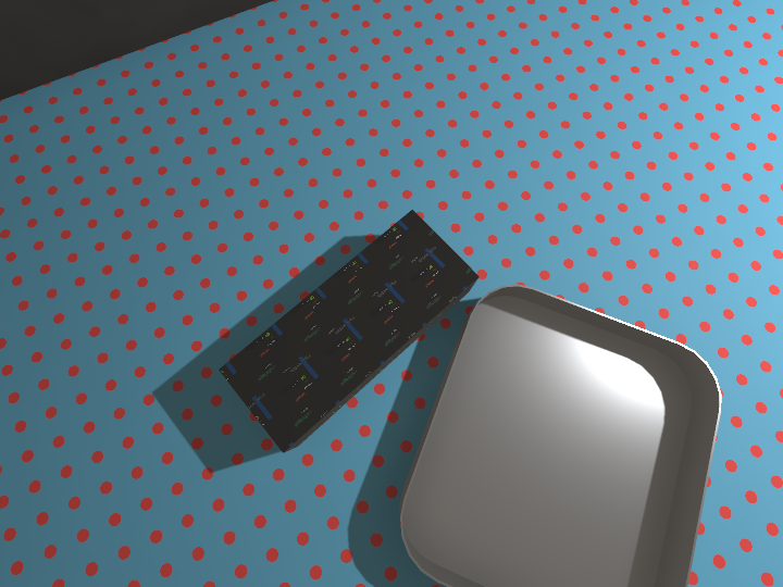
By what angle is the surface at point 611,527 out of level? 0°.
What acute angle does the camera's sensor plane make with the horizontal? 15°.
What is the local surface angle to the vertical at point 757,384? 90°.
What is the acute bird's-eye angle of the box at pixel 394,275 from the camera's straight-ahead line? 48°.
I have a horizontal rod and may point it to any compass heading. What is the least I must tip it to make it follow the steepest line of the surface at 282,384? 0°.
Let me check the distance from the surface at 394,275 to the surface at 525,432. 9 in.
